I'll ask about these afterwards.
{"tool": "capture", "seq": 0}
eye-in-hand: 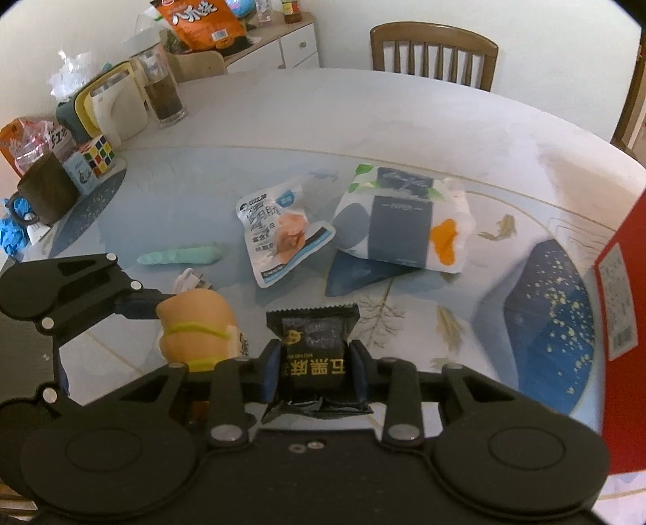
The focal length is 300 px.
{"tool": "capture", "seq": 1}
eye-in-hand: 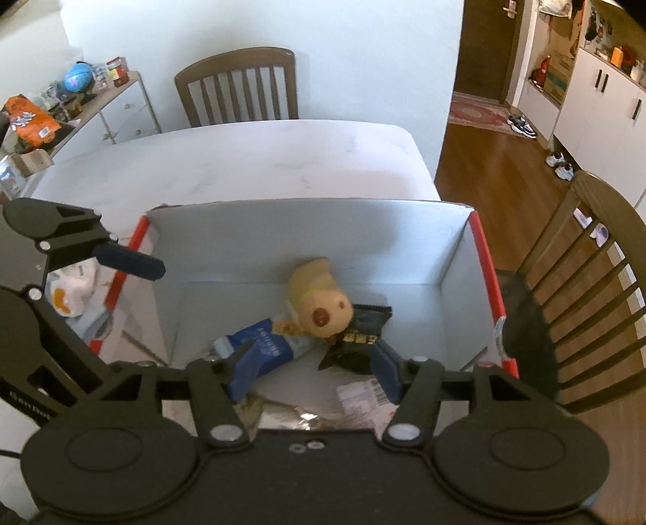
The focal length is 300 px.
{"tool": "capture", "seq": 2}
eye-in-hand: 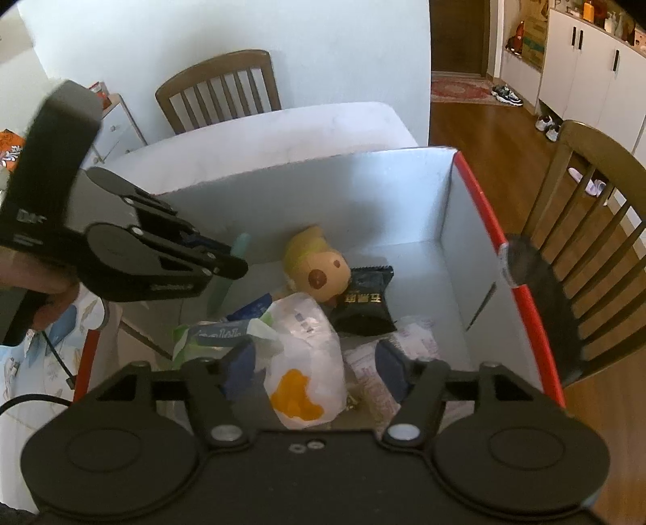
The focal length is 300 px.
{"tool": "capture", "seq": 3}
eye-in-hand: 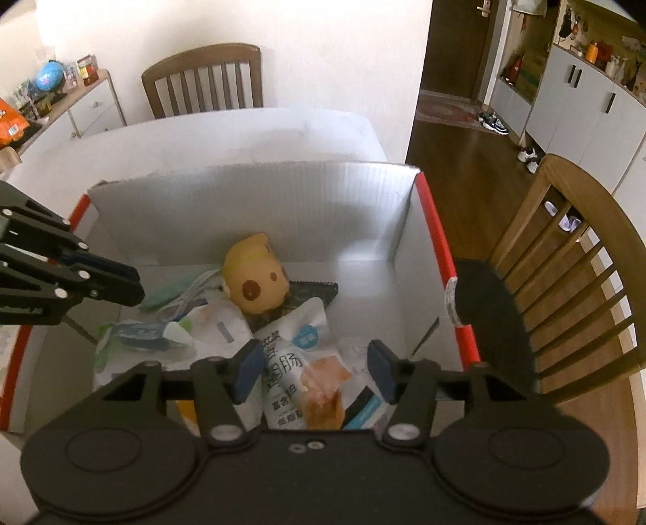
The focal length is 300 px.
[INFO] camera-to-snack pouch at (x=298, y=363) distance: 17 centimeters
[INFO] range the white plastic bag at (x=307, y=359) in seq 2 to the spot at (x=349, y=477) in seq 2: 9 centimeters
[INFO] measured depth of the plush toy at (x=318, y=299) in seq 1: 23 centimeters
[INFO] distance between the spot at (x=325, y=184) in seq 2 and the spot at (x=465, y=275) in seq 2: 13 centimeters
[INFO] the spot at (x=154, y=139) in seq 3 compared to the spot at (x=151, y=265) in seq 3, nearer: the spot at (x=151, y=265) in seq 3
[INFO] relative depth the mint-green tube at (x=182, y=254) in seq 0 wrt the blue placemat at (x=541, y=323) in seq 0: 8 centimeters
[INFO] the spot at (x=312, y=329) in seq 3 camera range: 19 centimeters
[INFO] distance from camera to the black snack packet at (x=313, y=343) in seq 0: 14 centimeters
